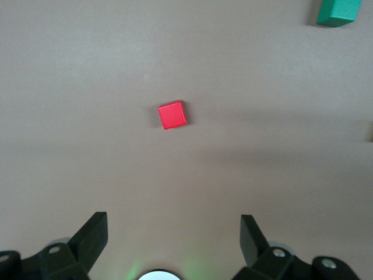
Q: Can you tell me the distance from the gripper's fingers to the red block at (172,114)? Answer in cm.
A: 33.2
